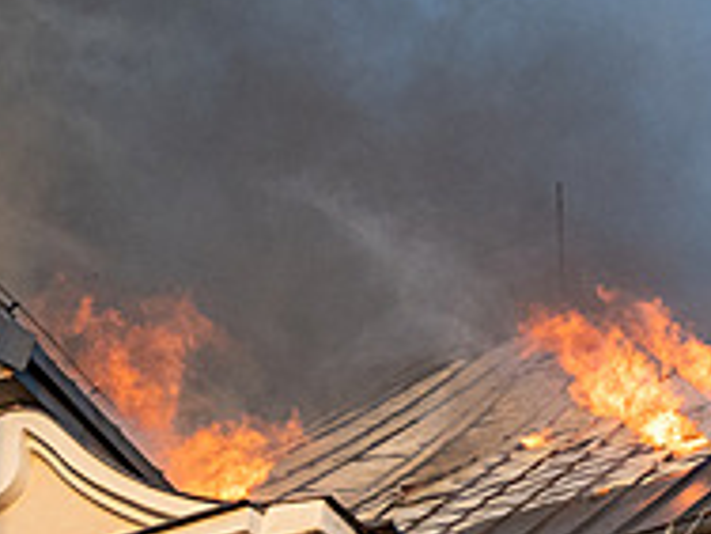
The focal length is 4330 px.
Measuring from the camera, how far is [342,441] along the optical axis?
2846cm

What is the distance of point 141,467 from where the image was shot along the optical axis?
2611 cm

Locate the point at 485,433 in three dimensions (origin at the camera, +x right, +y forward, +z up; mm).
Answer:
(826, 27441, -1053)

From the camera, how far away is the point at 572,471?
25853 millimetres

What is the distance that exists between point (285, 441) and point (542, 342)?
6.06ft

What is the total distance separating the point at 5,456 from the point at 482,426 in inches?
178

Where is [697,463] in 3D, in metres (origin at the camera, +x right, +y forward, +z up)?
(2.00, 25.39, -1.15)

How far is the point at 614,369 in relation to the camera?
27.9 meters

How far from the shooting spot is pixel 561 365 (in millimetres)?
28490

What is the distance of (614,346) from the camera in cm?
2835

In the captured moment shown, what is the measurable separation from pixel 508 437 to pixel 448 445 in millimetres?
390

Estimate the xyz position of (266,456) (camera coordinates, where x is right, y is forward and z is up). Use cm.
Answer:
(-59, 2868, -125)

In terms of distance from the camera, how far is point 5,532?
78.8 feet

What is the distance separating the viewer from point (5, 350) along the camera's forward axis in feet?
81.3

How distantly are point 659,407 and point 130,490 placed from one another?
440 cm

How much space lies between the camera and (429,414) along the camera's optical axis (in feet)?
93.2

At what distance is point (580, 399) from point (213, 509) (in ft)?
16.7

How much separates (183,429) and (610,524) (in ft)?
17.8
